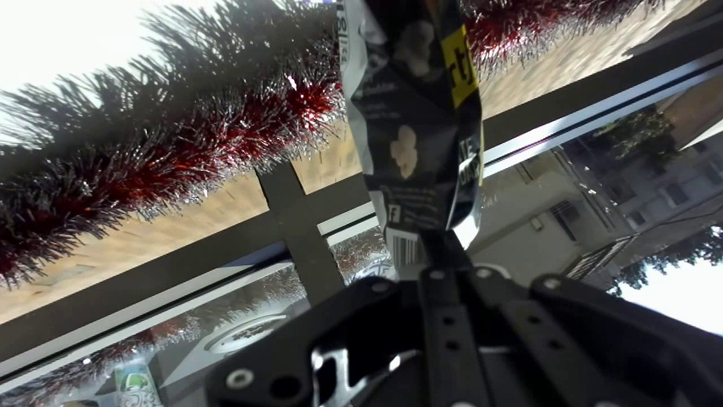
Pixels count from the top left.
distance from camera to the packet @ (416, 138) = 15 cm
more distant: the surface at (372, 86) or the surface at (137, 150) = The surface at (137, 150)
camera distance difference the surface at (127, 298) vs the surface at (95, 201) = 20 cm
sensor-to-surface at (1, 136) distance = 29 cm
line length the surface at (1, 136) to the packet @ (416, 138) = 31 cm
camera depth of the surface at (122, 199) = 36 cm
